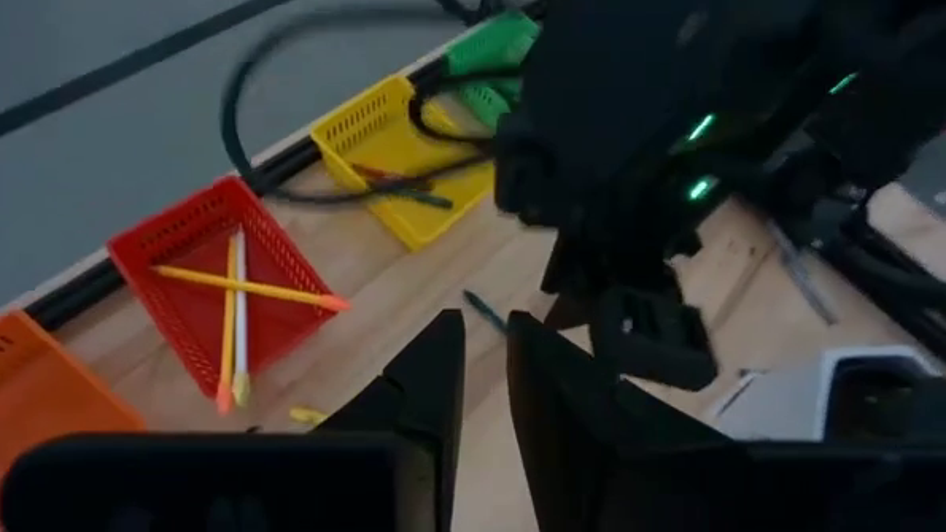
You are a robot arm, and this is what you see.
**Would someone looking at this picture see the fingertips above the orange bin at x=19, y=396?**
yes

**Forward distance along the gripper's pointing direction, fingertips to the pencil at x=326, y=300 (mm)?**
around 254 mm

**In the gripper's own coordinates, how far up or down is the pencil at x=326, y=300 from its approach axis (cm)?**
down by 11.2 cm

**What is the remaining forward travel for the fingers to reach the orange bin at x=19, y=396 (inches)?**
around 8.7 in

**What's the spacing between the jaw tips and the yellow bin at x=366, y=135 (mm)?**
around 446 mm

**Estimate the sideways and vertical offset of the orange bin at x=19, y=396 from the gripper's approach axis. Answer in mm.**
left by 327 mm, then down by 175 mm

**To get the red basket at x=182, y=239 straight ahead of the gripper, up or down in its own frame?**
down

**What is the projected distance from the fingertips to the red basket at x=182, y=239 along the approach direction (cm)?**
around 30.9 cm

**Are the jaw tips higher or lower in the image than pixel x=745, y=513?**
higher

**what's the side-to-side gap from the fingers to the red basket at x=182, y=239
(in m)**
left by 0.232 m

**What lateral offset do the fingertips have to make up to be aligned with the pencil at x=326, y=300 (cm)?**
left by 10.0 cm

